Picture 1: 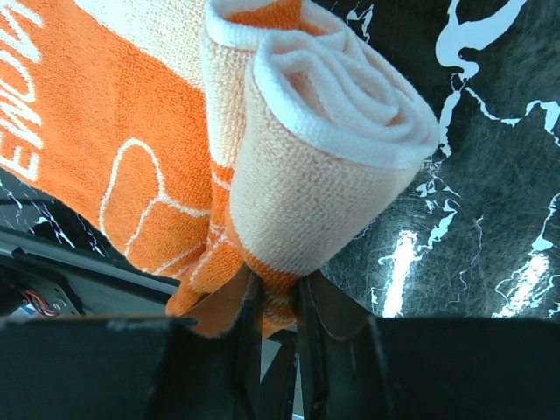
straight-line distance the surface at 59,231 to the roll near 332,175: 29.2 cm
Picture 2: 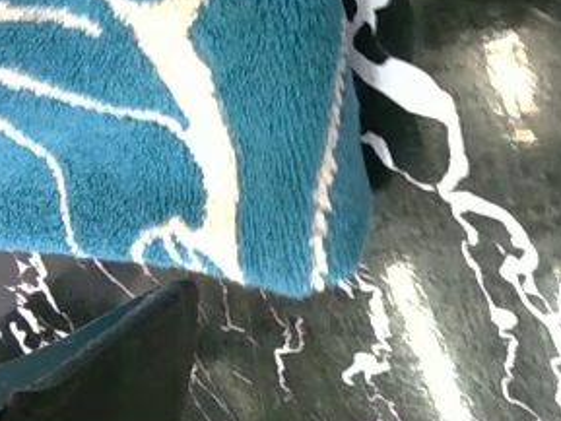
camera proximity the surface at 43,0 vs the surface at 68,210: The surface at 43,0
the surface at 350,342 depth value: 24.0 cm
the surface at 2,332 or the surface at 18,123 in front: The surface at 18,123
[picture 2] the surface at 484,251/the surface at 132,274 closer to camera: The surface at 484,251
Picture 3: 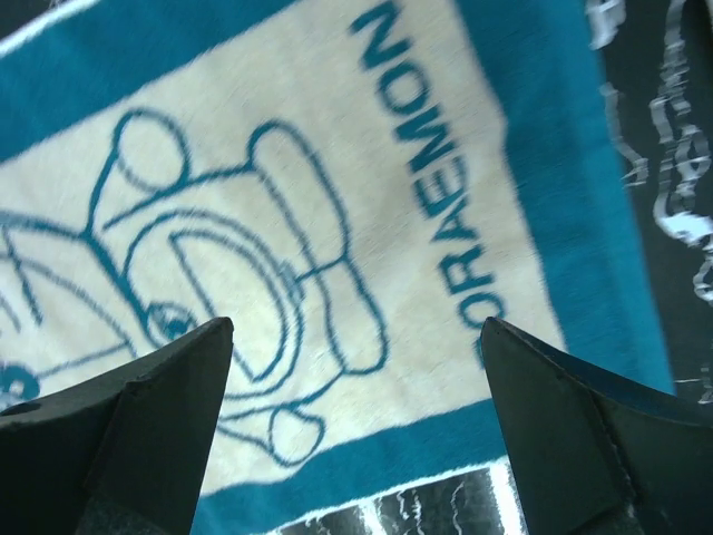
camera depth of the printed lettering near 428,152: 22.8 cm
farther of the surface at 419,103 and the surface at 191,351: The surface at 419,103
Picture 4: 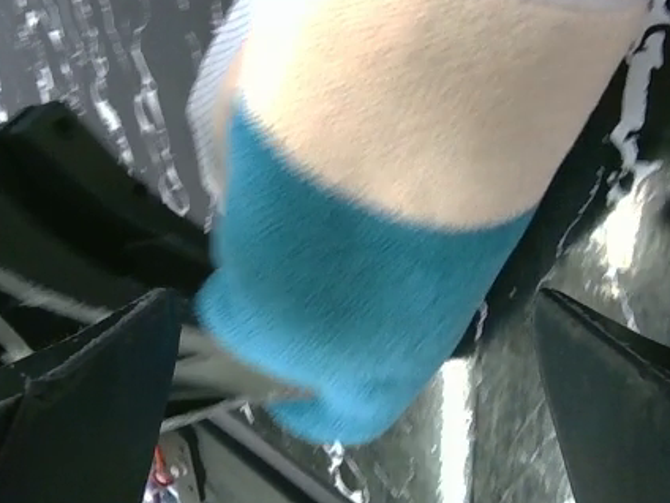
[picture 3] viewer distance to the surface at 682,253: 23.3 cm
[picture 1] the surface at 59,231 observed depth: 29.3 cm
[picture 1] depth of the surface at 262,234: 10.9 cm
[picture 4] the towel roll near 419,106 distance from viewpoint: 11.5 cm
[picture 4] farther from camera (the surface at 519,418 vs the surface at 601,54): The surface at 519,418
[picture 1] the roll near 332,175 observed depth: 8.8 cm
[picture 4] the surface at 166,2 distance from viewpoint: 28.8 cm
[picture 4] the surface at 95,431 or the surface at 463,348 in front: The surface at 95,431
